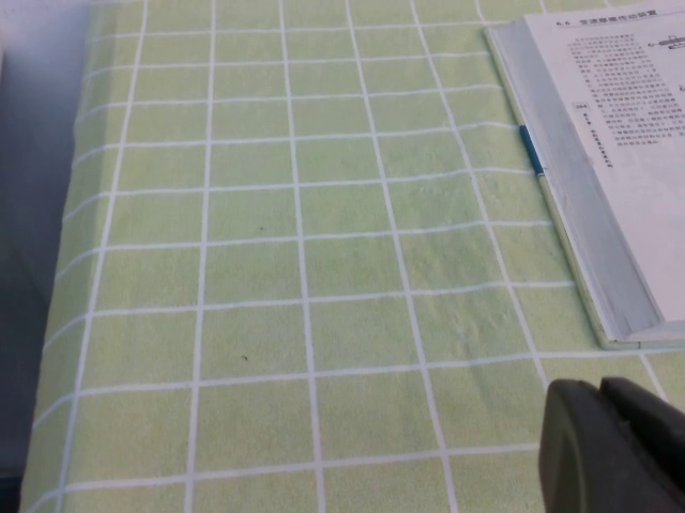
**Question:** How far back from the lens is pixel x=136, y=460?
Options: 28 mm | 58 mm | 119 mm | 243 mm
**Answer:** 243 mm

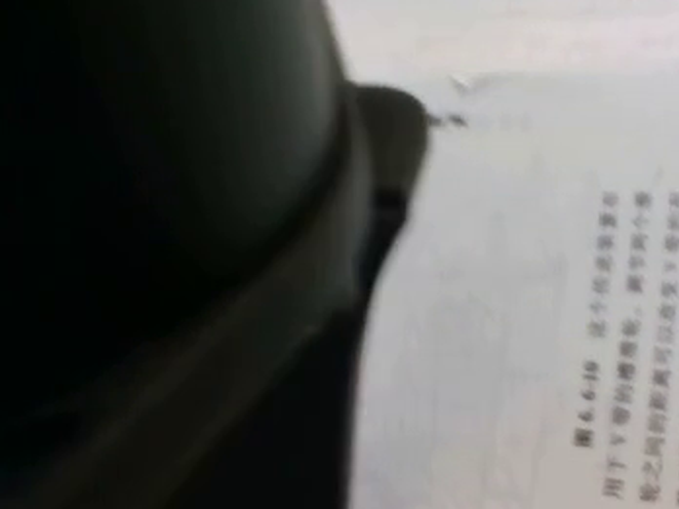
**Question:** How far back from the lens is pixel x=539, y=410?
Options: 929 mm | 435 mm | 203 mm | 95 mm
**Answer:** 203 mm

